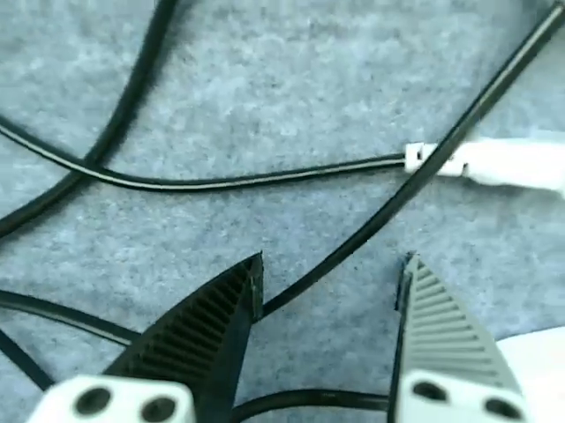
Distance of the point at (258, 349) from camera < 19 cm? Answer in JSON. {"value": true}
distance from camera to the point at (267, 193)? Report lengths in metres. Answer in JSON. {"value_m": 0.116}
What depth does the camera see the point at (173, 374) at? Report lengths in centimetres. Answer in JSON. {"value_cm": 8.2}
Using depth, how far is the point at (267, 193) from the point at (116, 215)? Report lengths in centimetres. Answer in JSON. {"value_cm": 4.6}
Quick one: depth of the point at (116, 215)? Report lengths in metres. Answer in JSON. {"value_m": 0.120}
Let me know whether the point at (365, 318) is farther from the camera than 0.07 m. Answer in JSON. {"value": true}
